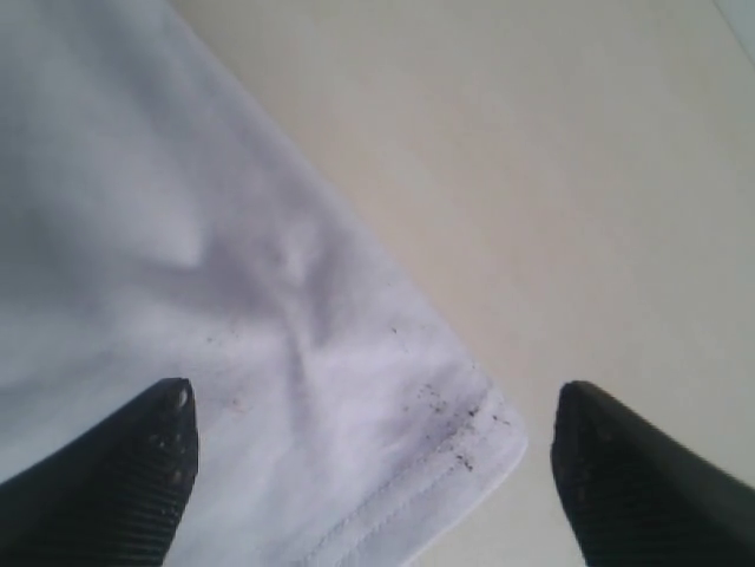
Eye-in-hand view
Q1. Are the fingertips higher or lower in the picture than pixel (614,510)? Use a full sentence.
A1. The fingertips are higher in the picture.

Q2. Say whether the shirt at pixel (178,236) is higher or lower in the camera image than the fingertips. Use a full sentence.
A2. In the camera image, the shirt at pixel (178,236) appears higher than the fingertips.

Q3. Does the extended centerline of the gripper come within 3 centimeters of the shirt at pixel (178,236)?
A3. no

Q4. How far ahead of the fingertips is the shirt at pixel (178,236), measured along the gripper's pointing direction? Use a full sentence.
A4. Moving straight along its axis, the tool tip reaches the level of the shirt at pixel (178,236) after 44 millimeters.

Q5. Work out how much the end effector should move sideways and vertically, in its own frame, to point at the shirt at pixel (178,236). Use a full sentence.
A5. The gripper should go 50 millimeters to the left and 25 millimeters up.

